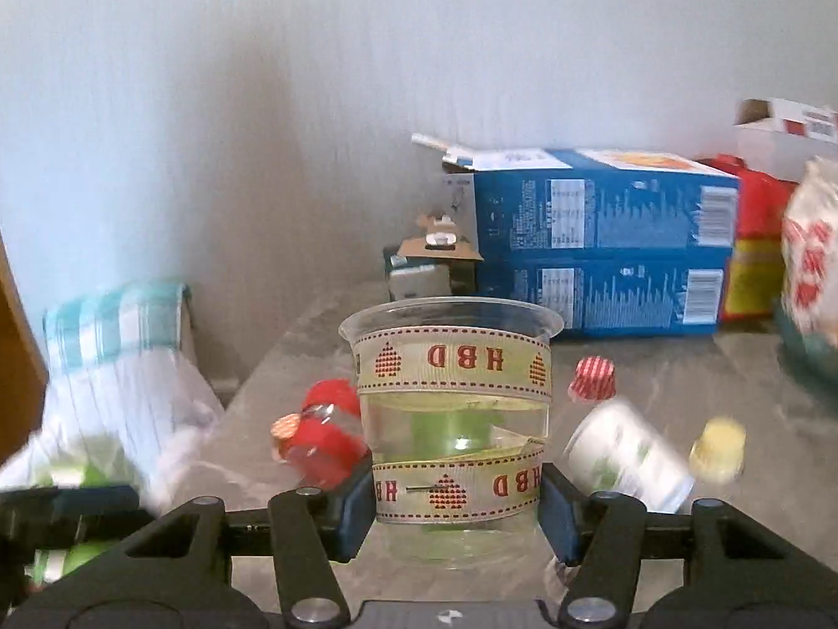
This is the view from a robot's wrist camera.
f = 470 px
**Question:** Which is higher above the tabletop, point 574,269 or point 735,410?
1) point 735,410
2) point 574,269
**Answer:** 2

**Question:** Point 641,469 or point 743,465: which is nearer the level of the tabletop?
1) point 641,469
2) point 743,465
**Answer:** 2

